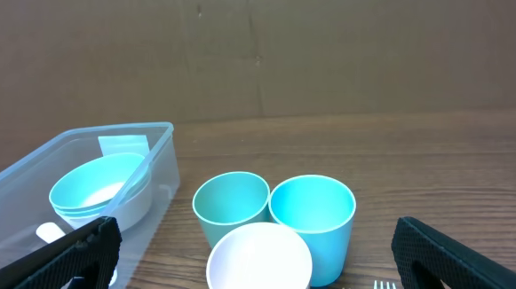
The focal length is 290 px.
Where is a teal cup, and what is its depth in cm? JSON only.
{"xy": [313, 205], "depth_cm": 29.6}
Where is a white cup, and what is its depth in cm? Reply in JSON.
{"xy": [259, 256], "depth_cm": 22.3}
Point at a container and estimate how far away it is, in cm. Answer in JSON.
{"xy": [11, 206], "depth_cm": 34.7}
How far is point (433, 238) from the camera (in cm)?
7.6
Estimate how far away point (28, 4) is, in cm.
60.1
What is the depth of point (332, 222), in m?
0.286
